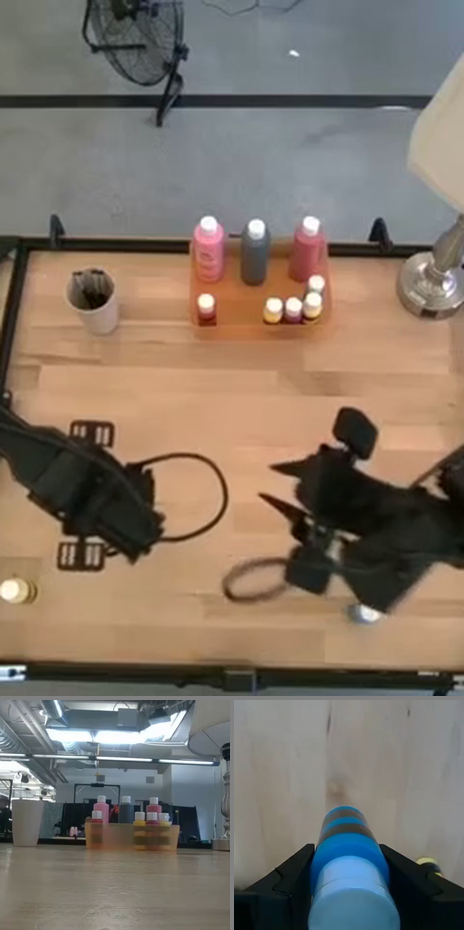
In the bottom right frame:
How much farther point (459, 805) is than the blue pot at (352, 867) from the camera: 20.6 cm.
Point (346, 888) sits 6.1 cm from the camera.
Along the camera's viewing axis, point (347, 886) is 6.1 cm out.
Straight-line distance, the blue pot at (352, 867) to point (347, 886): 1.2 cm.
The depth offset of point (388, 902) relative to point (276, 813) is -22.2 cm.
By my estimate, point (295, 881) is 6.4 cm from the camera.
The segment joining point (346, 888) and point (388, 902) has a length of 1.3 cm.
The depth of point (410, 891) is 7.0 cm.
